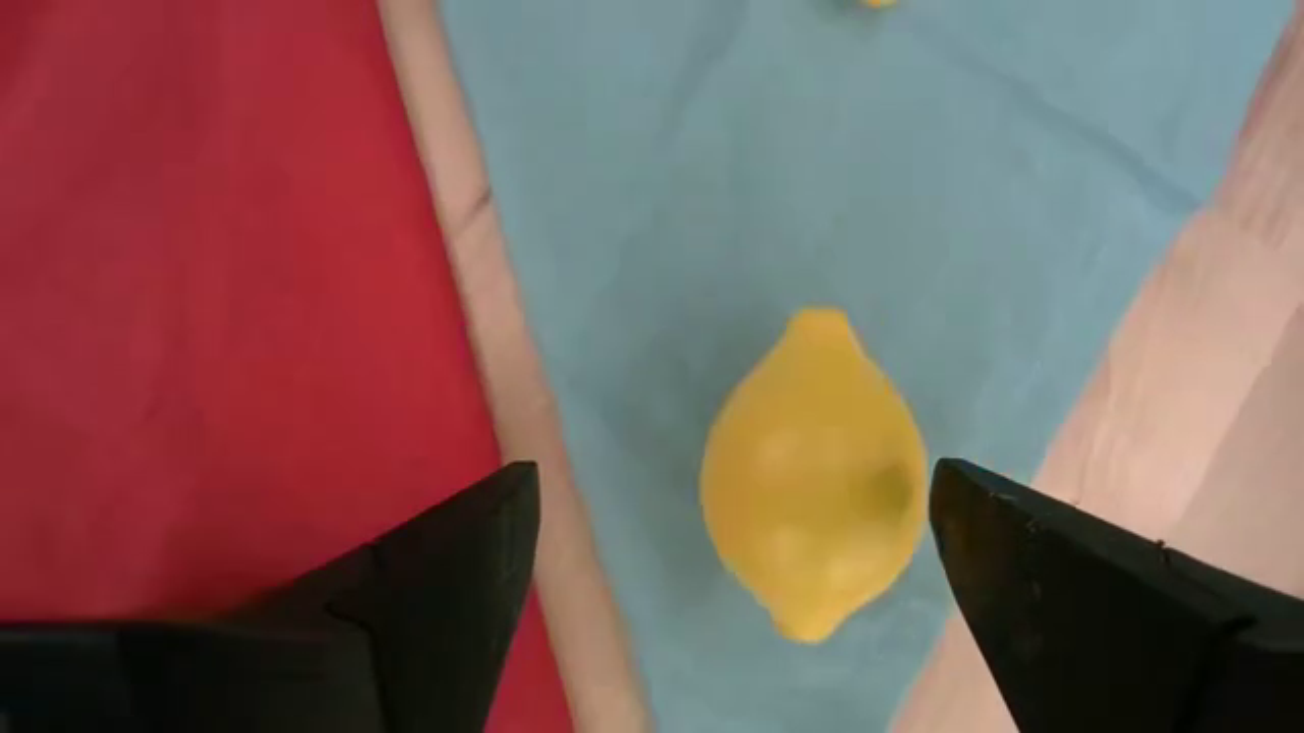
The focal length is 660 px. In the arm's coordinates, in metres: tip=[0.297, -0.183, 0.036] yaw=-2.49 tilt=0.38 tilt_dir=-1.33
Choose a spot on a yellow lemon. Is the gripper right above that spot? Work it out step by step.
Yellow lemon: at (809, 473)
Going straight down, the gripper lands at: (701, 477)
Error right in the picture ≈ 0.018 m
Error up in the picture ≈ 0.002 m
Picture right, in the arm's axes = (cos(yaw), sin(yaw)) = (cos(-2.49), sin(-2.49)) = (-0.795, -0.606)
Picture up, in the arm's axes = (-sin(yaw), cos(yaw)) = (0.606, -0.795)
Move = error right × picture right + error up × picture up = 0.018 × (-0.795, -0.606) + 0.002 × (0.606, -0.795) = (-0.013, -0.012) m
Target = tip + move = (0.297, -0.183) + (-0.013, -0.012) = (0.284, -0.195) m
Distance to move = √((-0.013)² + (-0.012)²) = 0.018 m
Lined up (within 0.02 m)? 0.018 < 0.02, so yes
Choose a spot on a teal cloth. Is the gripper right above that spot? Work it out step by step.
Teal cloth: at (673, 184)
Going straight down, the gripper lands at: (701, 477)
Error right in the picture ≈ 0.000 m
Error up in the picture ≈ 0.061 m
Picture right, in the arm's axes = (cos(yaw), sin(yaw)) = (cos(-2.49), sin(-2.49)) = (-0.795, -0.606)
Picture up, in the arm's axes = (-sin(yaw), cos(yaw)) = (0.606, -0.795)
Move = error right × picture right + error up × picture up = 0.000 × (-0.795, -0.606) + 0.061 × (0.606, -0.795) = (0.037, -0.048) m
Target = tip + move = (0.297, -0.183) + (0.037, -0.048) = (0.334, -0.231) m
Distance to move = √(0.037² + (-0.048)²) = 0.061 m
Lined up (within 0.02 m)? 0.061 ≥ 0.02, so no
